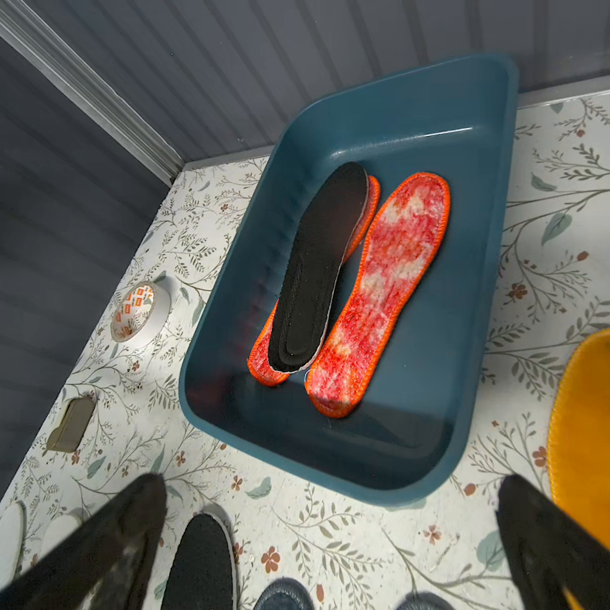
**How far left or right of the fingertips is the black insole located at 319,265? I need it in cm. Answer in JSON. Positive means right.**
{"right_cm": -1.7}

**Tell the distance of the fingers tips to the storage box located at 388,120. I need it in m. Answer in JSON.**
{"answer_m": 0.367}

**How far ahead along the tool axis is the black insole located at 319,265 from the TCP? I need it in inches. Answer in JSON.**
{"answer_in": 10.5}

